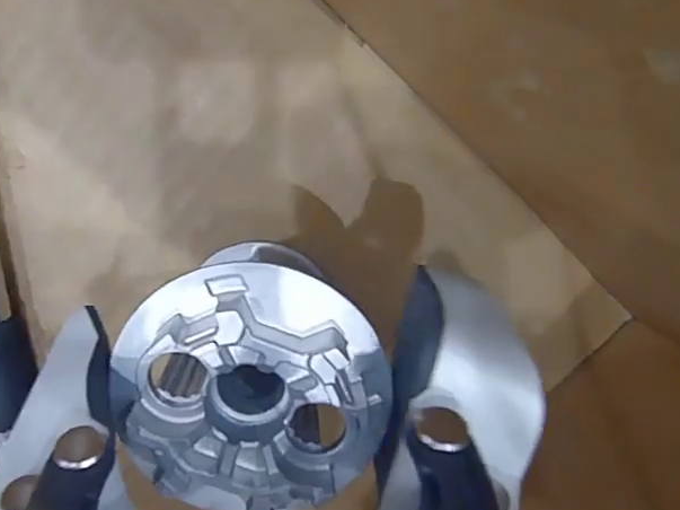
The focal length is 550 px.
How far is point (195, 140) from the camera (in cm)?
14.9
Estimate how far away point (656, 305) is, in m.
0.133
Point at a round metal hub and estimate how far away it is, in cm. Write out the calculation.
Pixel: (248, 376)
Opposite edges: (134, 460), (365, 319)
Size in the image = √((365 − 134)² + (460 − 319)²) = 271 px
Physical size ≈ 5.4 cm
Depth = focal length × physical size / size in the image = 550 × 5.4 / 271 = 11.0 cm
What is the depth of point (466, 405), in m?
0.089
